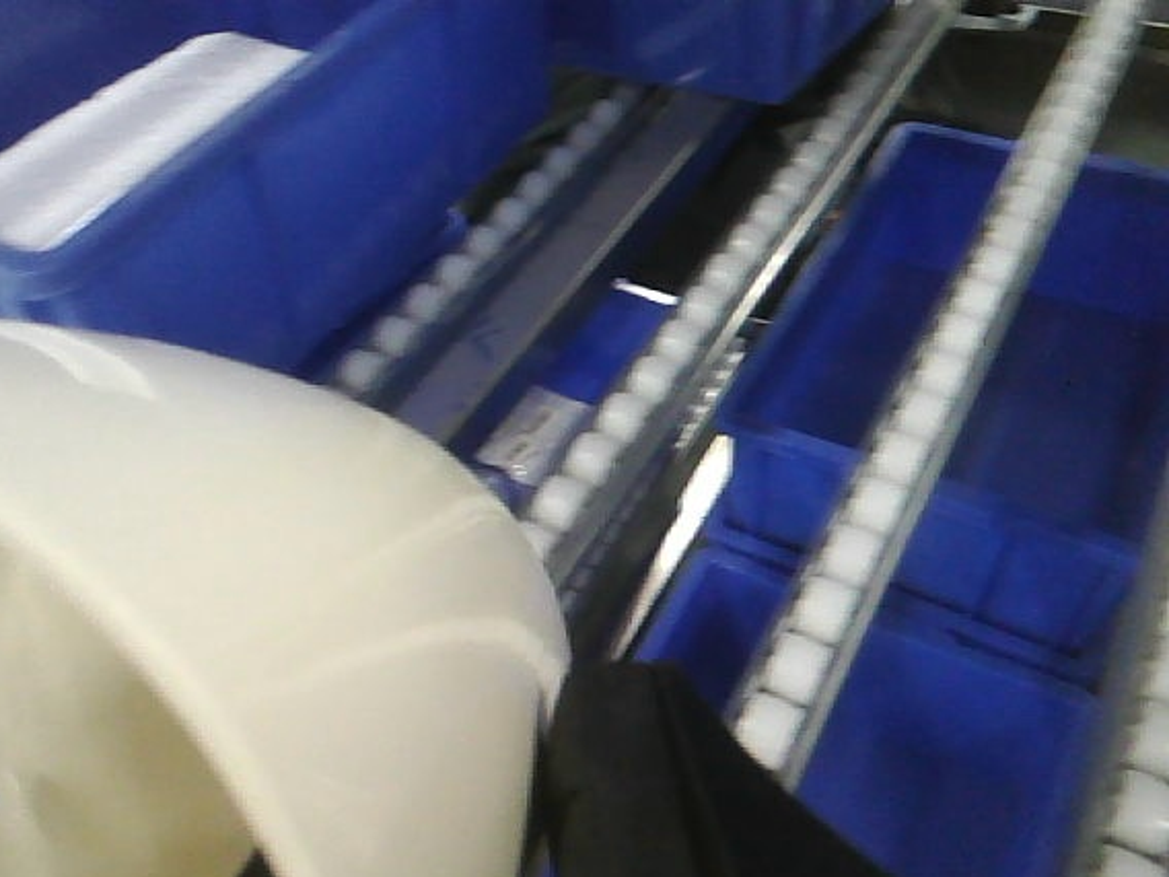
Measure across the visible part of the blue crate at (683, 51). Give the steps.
Physical size: about 19.7 cm
Edge pixels: (556, 51), (836, 51)
Size in the image = 836 - 556 = 280 px
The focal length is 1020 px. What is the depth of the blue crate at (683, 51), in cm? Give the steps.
Depth = focal length * physical size / size in the image = 1020 * 19.7 / 280 = 71.8 cm
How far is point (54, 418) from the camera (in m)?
0.089
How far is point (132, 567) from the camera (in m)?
0.077
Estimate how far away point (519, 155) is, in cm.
76.9
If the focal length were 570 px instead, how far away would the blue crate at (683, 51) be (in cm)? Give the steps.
Depth = focal length * physical size / size in the image = 570 * 19.7 / 280 = 40.1 cm
